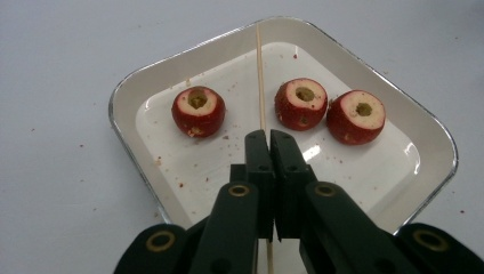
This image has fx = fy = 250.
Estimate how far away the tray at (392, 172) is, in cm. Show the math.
Real size ≈ 18.2 cm
Edges: (109, 119), (444, 127)
Apparent size = √((444 - 109)² + (127 - 119)²) = 335 px
Distance from the camera = focal length · real size / apparent size = 250 · 18.2 / 335 = 13.6 cm
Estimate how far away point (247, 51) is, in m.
0.183
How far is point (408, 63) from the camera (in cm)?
19.4
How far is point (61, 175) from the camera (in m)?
0.130
